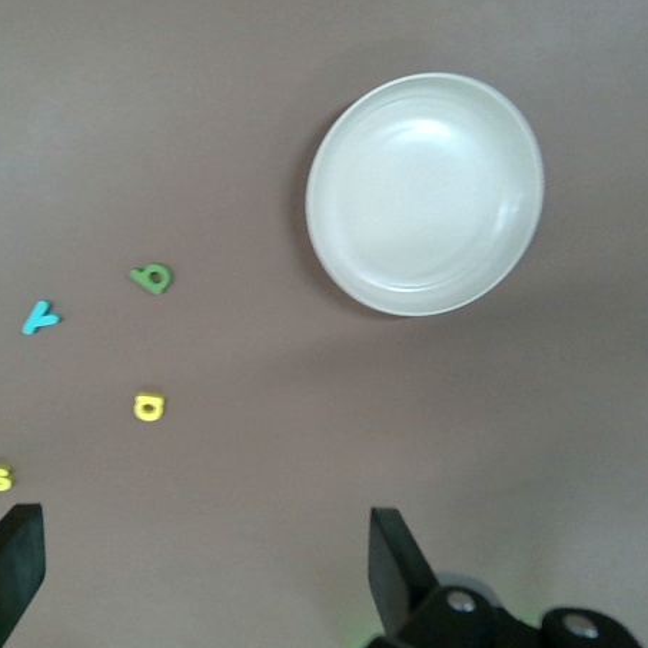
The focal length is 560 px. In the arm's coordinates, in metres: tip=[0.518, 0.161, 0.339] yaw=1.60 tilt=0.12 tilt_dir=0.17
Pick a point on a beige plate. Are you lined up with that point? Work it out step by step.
Beige plate: at (426, 193)
Spot straight below the gripper: (225, 296)
Offset right in the picture ≈ 0.177 m
Offset up in the picture ≈ 0.088 m
Picture right, in the arm's axes = (cos(yaw), sin(yaw)) = (cos(1.60), sin(1.60)) = (-0.029, 1.000)
Picture up, in the arm's axes = (-sin(yaw), cos(yaw)) = (-1.000, -0.029)
Move = offset right · picture right + offset up · picture up = 0.177 · (-0.029, 1.000) + 0.088 · (-1.000, -0.029) = (-0.093, 0.174) m
New position = tip + move = (0.518, 0.161) + (-0.093, 0.174) = (0.425, 0.335) m
Length of the move = √((-0.093)² + 0.174²) = 0.197 m
Lined up (within 0.02 m)? 0.197 ≥ 0.02, so no
